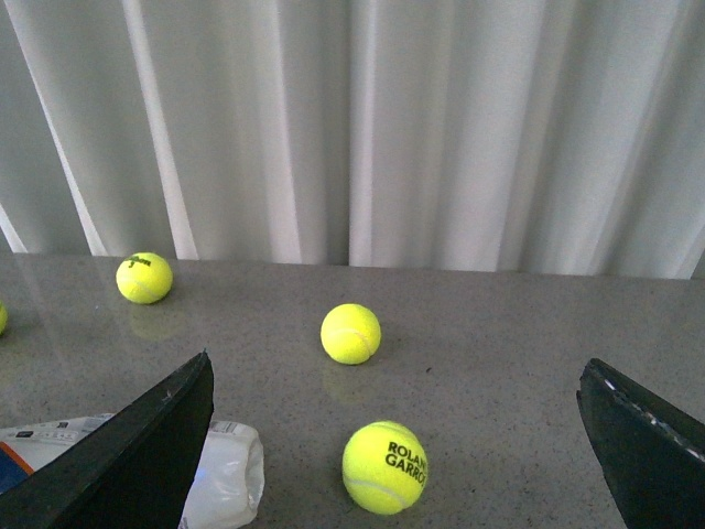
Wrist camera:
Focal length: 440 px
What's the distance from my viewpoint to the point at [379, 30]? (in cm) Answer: 51.1 cm.
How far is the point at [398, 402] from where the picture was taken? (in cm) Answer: 45.4 cm.
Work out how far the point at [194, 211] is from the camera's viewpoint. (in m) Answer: 0.662 m.
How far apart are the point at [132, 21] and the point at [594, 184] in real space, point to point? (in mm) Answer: 633 mm.
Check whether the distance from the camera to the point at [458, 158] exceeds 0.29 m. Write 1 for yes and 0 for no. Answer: 1
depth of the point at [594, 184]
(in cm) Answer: 61.3 cm.
